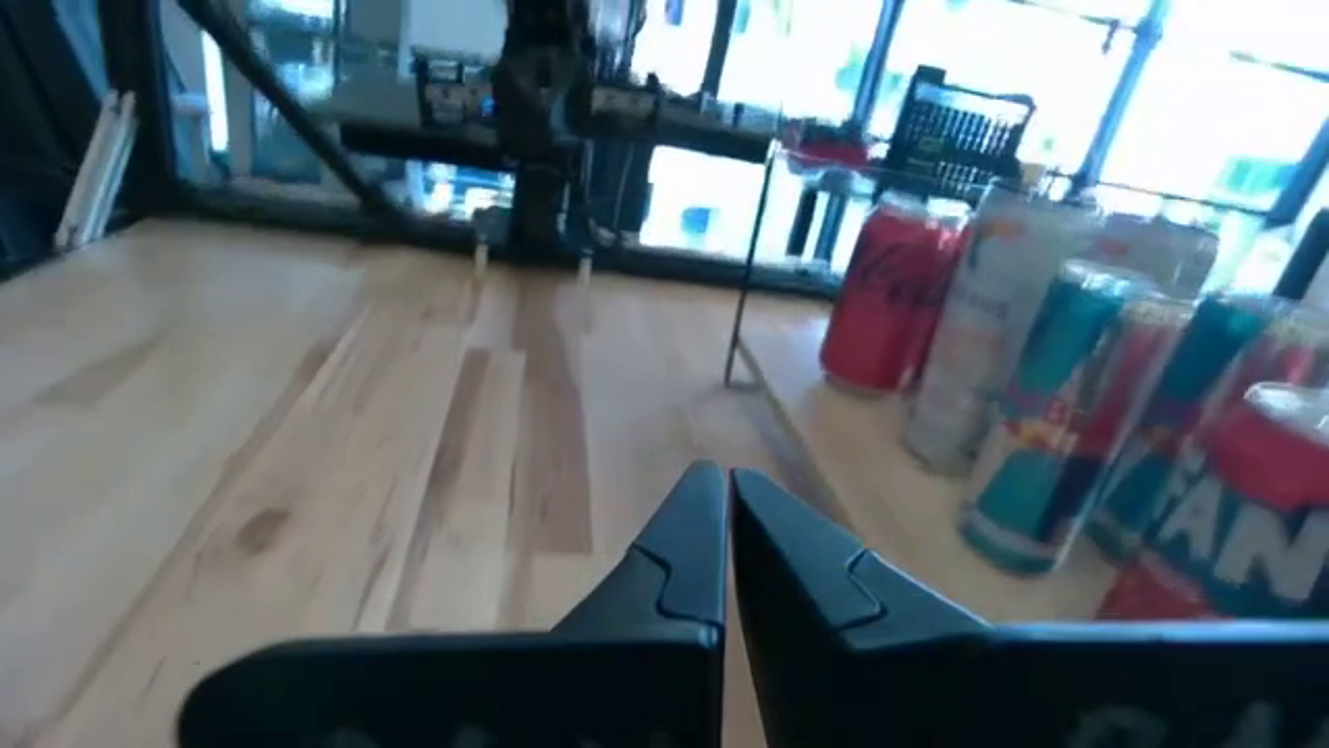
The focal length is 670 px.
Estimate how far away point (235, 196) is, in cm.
68.0
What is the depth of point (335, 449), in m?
0.37
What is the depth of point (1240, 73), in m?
3.78
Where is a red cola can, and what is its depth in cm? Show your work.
Location: (906, 250)
Endpoints: (860, 389), (922, 204)
Size in pixels = √((922 - 860)² + (389 - 204)²) = 195 px
Physical size ≈ 12.5 cm
Distance from the camera = focal length · physical size / size in pixels = 670 · 12.5 / 195 = 42.9 cm
